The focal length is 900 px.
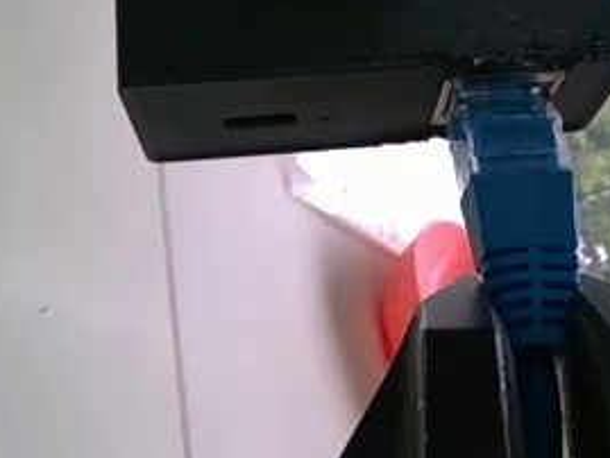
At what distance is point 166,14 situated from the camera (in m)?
0.102

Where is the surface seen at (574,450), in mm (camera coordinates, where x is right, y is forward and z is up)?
(25, 80, -20)

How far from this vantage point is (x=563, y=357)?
8.5 cm

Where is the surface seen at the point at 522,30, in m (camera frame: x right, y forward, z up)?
(0.025, 0.102, 0.023)

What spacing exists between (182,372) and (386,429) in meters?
0.252

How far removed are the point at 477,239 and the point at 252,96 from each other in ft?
0.100

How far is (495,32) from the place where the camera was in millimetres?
101

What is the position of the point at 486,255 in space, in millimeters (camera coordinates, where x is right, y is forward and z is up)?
(19, 91, -3)

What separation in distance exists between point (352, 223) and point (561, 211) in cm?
39.3

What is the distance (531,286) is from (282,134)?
40mm

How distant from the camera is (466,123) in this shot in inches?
3.91

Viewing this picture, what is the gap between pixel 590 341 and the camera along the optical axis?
0.077 metres

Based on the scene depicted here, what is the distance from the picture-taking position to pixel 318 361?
0.405 meters

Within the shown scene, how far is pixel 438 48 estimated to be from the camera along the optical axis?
0.101m

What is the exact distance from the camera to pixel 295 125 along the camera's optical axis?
111mm

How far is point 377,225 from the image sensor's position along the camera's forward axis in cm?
50.8

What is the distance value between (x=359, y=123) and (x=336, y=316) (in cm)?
32.9
